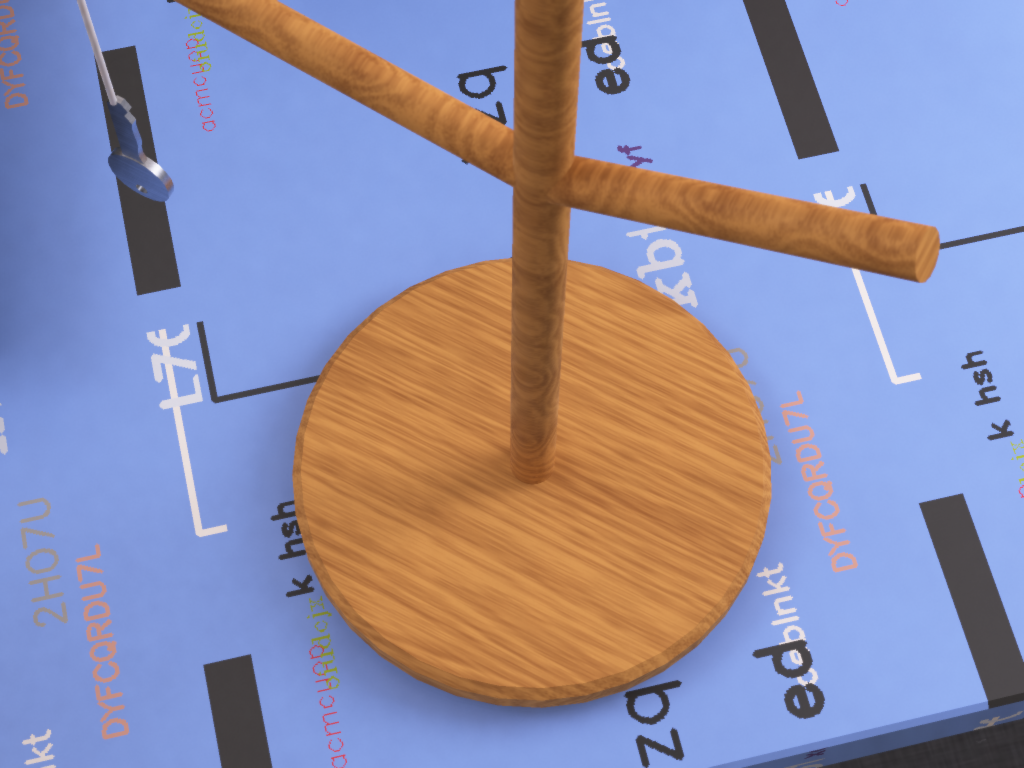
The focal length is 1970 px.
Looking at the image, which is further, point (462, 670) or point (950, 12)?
point (950, 12)

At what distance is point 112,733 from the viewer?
0.603 m

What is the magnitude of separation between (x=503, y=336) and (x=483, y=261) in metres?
0.030

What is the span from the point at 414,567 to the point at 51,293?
16.3 cm

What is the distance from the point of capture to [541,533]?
61.6cm

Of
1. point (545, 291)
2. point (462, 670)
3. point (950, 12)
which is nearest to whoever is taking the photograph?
point (545, 291)

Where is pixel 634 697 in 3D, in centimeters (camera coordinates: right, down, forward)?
(3.8, 9.7, 60.8)

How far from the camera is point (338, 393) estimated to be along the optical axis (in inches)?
25.05

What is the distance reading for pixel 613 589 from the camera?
0.609 m

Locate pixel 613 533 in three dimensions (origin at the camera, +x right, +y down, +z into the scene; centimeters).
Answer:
(3.2, 4.7, 61.6)

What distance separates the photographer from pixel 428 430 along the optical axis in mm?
631

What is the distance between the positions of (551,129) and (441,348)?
0.215 meters

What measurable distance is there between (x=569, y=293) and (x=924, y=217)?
0.130 m

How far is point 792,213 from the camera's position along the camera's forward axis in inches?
16.74

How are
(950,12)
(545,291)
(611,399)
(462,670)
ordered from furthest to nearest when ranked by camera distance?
(950,12), (611,399), (462,670), (545,291)

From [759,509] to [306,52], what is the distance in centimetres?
23.3

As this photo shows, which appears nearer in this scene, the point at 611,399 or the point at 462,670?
the point at 462,670

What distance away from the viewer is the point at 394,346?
64.3 cm

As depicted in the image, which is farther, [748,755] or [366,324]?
[366,324]

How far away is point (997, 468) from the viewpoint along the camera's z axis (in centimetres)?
64.1

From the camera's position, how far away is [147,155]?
2.264 ft

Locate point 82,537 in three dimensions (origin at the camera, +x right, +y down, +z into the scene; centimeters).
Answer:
(-13.7, 4.9, 63.0)

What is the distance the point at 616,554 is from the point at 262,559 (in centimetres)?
11.3
